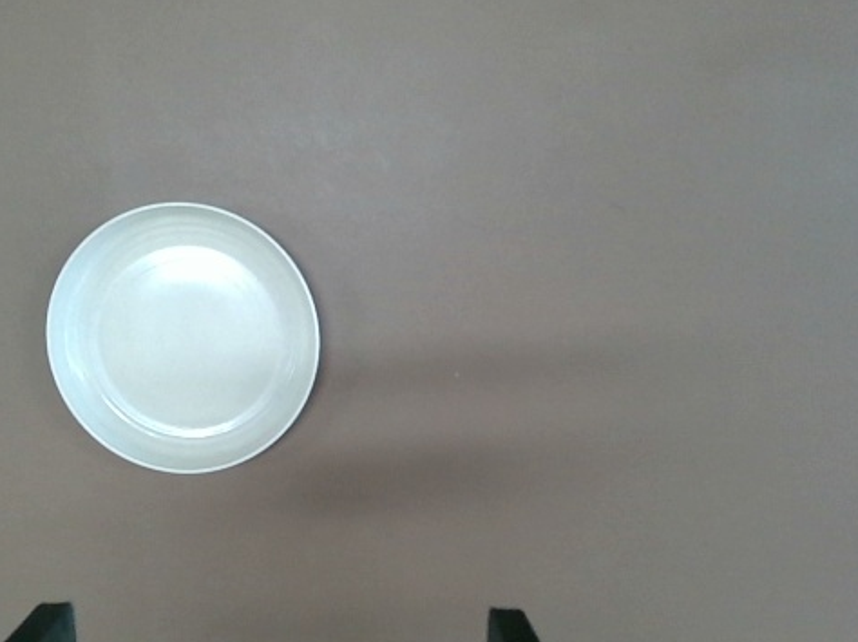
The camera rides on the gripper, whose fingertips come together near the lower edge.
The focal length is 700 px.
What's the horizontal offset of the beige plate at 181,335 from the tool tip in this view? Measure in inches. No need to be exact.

From here, 4 inches to the left.

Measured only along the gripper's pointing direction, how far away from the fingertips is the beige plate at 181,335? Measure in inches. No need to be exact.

It's 15 inches.

